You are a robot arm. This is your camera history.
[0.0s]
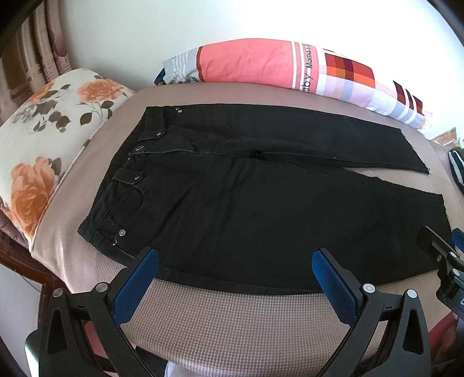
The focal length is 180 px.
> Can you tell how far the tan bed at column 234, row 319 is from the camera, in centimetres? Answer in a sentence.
It's roughly 16.2cm from the lens.
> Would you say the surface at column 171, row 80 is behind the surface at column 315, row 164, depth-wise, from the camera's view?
Yes
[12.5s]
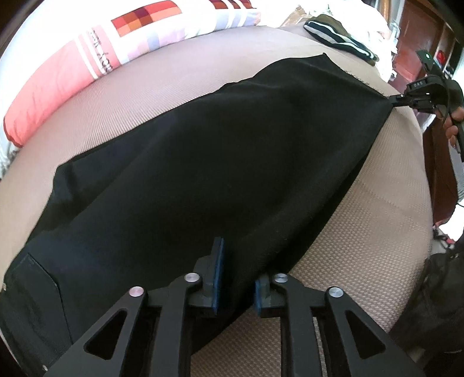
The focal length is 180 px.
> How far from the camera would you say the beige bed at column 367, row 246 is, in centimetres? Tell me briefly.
11.9cm, roughly.
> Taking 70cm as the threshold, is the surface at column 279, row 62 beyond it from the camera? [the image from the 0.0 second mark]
No
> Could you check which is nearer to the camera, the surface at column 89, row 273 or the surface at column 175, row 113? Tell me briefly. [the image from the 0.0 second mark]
Should be the surface at column 89, row 273.
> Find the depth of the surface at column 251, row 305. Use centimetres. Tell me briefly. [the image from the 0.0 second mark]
17.1cm, roughly.
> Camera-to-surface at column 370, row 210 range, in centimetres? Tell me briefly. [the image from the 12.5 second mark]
Somewhere near 13.5cm.
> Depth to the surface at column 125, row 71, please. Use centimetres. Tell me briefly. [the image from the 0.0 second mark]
Roughly 56.2cm.
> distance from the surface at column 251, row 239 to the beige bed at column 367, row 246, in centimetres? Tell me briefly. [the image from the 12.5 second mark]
Around 10.4cm, point to point.
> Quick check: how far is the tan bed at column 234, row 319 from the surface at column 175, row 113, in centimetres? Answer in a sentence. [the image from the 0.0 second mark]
The distance is about 41.1cm.
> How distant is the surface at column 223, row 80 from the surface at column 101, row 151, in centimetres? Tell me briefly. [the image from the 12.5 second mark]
About 19.1cm.
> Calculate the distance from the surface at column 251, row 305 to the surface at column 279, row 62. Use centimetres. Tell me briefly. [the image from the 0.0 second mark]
About 55.8cm.
